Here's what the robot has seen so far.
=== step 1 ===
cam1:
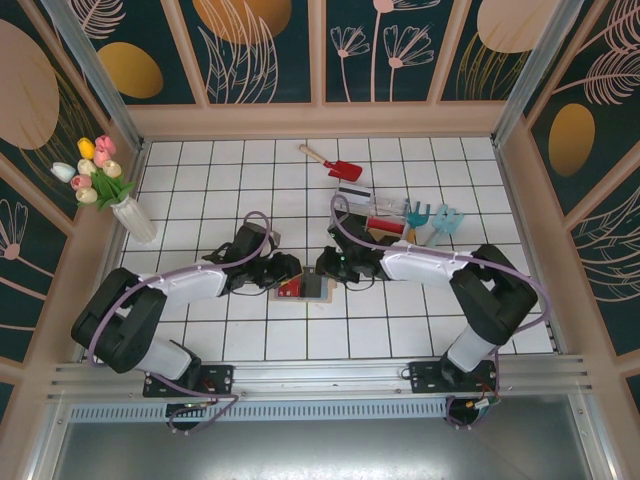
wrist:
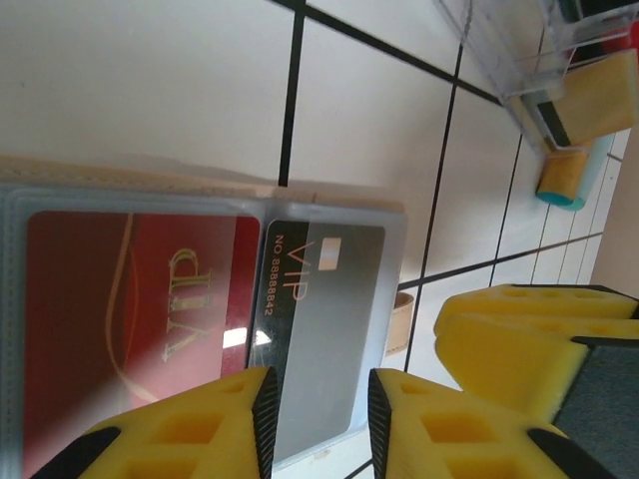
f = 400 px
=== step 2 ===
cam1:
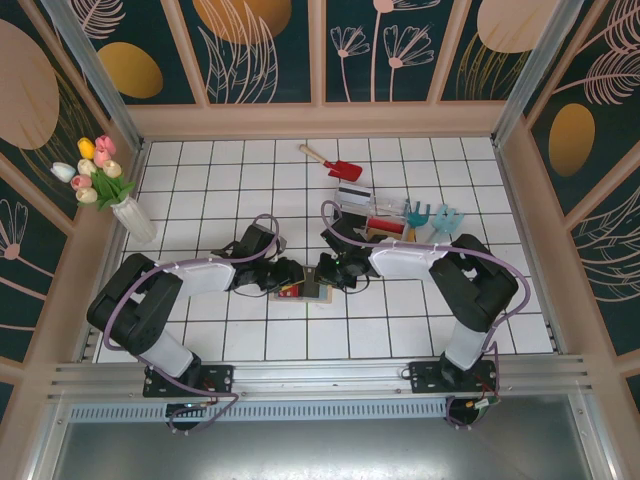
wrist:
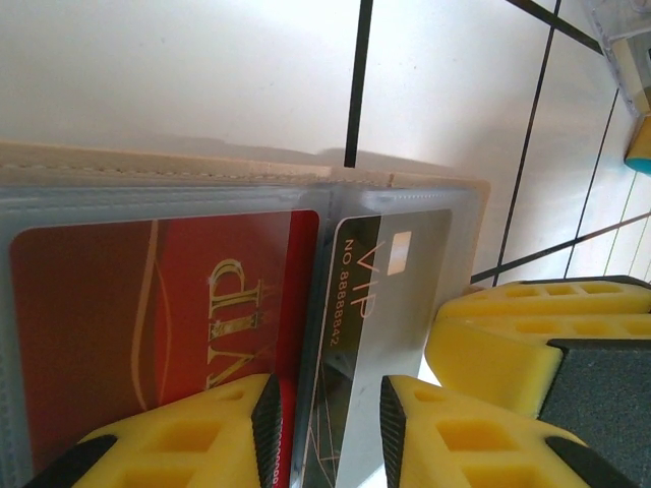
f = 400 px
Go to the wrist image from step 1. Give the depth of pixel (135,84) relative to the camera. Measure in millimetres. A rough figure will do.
90
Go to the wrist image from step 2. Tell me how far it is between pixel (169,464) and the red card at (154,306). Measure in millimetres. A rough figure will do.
24
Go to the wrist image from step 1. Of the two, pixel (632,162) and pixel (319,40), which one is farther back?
pixel (632,162)
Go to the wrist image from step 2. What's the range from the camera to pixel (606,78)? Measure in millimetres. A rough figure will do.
200
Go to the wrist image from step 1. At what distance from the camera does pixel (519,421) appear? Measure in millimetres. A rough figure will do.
65
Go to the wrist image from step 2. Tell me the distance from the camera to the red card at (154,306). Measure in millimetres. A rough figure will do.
67
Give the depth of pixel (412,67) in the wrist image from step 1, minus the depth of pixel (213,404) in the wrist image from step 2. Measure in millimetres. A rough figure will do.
87
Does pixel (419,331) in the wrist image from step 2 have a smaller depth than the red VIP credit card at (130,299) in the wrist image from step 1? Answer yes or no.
no
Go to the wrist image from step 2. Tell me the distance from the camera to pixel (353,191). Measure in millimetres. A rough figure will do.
90
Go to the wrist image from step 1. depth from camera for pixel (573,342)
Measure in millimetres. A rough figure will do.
96
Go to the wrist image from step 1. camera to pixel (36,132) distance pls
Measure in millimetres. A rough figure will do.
79
